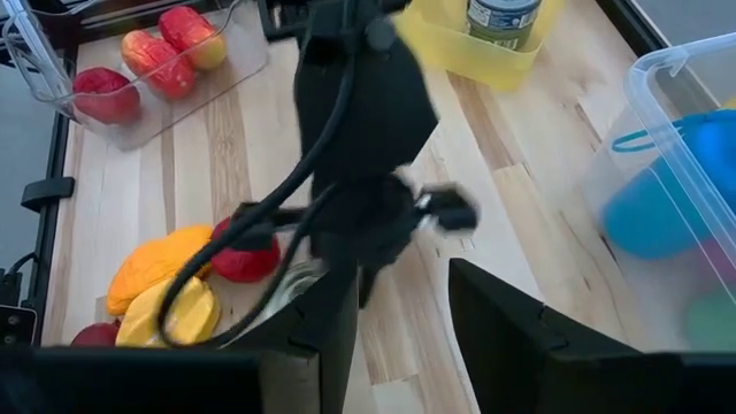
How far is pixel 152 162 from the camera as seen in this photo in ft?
1.492

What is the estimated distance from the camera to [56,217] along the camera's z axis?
435mm

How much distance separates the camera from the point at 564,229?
0.376m

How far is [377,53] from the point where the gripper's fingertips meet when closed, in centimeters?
10.2

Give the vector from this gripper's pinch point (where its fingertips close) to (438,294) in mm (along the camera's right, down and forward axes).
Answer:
(56, 64, 251)

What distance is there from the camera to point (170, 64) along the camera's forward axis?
43.4 centimetres

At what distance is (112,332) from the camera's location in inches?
13.36

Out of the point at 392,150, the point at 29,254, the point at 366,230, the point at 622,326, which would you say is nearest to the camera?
the point at 392,150

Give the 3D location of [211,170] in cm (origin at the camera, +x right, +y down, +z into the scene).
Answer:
(-18.8, -4.6, 44.3)

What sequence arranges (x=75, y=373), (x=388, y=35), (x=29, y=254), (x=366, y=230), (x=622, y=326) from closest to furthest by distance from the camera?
(x=75, y=373) < (x=388, y=35) < (x=366, y=230) < (x=622, y=326) < (x=29, y=254)

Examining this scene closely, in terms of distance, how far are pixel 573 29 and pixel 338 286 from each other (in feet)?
1.788

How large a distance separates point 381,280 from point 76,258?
33.8cm

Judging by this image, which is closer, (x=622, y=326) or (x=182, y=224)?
(x=622, y=326)

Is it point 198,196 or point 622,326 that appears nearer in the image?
point 622,326

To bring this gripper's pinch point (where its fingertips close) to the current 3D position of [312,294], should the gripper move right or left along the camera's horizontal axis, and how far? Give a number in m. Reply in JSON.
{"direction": "left", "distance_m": 0.023}

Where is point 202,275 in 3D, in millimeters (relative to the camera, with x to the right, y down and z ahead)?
(-165, 66, 371)

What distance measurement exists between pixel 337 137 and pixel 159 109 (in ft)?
1.233

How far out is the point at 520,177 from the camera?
0.403 metres

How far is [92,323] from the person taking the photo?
37.8cm

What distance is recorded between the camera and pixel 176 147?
0.461 meters

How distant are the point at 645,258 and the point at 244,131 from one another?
0.451 m

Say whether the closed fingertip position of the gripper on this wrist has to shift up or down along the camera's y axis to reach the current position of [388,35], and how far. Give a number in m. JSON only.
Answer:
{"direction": "up", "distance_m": 0.094}

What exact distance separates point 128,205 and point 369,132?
0.381 metres

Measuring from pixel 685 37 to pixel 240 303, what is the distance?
603 mm

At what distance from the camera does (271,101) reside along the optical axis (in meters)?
0.477

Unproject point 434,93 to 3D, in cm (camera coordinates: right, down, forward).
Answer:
(7.9, -14.2, 45.9)

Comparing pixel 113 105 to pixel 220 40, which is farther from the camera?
pixel 220 40
